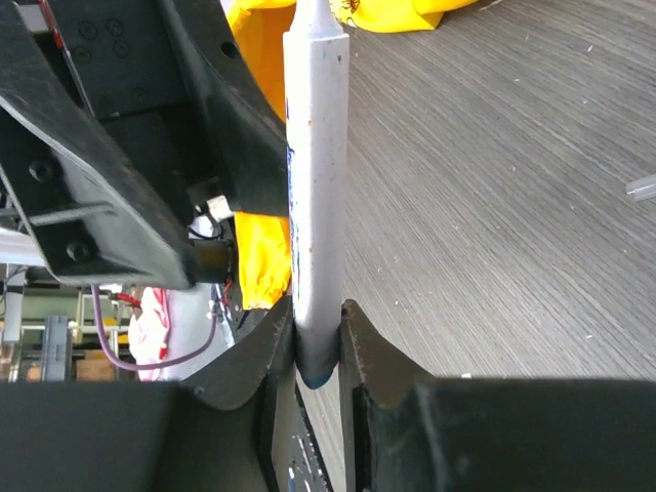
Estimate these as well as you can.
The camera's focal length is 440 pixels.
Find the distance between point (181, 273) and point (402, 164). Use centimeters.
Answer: 26.7 cm
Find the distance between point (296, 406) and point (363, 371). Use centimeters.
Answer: 40.1 cm
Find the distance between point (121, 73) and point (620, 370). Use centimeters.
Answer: 24.7 cm
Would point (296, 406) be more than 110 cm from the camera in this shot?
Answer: no
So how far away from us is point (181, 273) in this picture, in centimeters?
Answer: 11.3 cm
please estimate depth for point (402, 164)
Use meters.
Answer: 0.352 m
